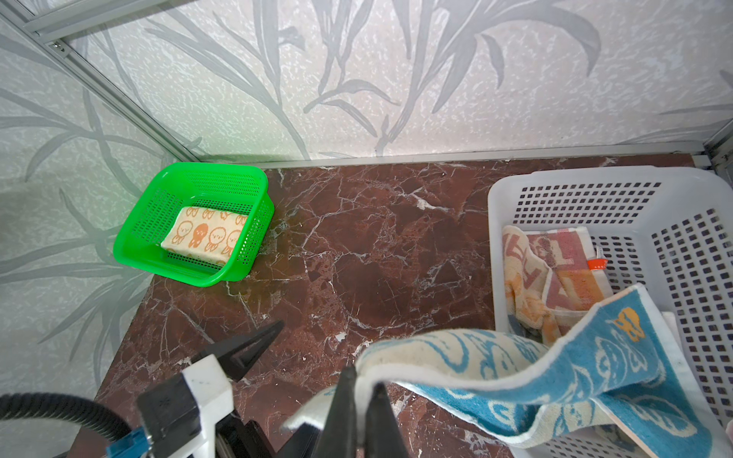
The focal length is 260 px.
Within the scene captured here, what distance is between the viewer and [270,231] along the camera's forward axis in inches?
24.72

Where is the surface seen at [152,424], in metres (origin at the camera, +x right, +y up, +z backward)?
(-0.121, -0.108, -0.152)

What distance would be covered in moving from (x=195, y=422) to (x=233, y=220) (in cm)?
54.4

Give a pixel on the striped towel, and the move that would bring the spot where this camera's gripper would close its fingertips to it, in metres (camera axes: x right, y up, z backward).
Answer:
(556, 270), offset (0.319, -0.008, -0.316)

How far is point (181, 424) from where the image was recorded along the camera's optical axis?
15.6 centimetres

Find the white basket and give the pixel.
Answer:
[674, 199]

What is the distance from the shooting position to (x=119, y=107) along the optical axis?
0.634 meters

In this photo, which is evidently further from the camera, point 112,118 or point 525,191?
point 112,118

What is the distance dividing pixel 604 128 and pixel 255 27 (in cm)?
64.9

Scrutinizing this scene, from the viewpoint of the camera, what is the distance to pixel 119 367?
589 mm

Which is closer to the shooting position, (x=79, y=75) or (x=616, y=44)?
(x=616, y=44)

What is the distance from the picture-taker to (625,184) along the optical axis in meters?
0.364

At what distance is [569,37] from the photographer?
37.2cm

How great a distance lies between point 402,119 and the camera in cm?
54.8

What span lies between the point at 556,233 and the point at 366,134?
16.38 inches

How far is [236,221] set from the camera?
639 mm

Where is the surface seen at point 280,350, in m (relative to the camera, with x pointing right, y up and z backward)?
(-0.147, -0.217, -0.497)

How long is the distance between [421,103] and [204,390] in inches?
20.66

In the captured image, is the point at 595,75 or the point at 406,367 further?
the point at 595,75
